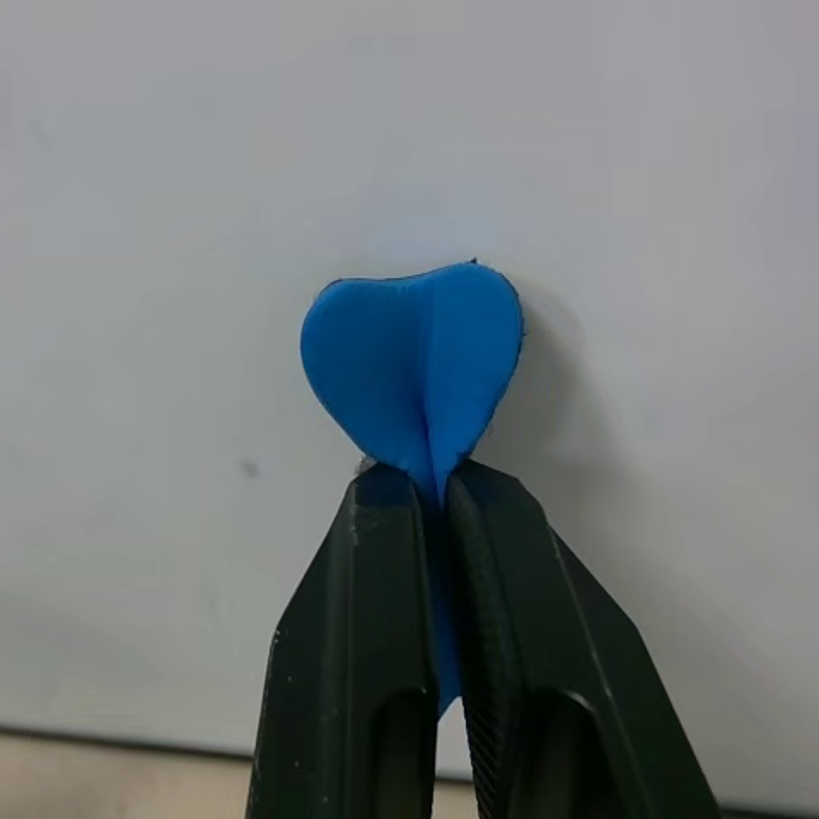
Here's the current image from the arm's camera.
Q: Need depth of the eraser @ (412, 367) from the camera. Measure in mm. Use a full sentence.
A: Seen from the camera, the eraser @ (412, 367) lies at a depth of 92 millimeters.
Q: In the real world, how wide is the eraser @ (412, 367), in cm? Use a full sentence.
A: The physical width of the eraser @ (412, 367) comes out to 3 centimeters.
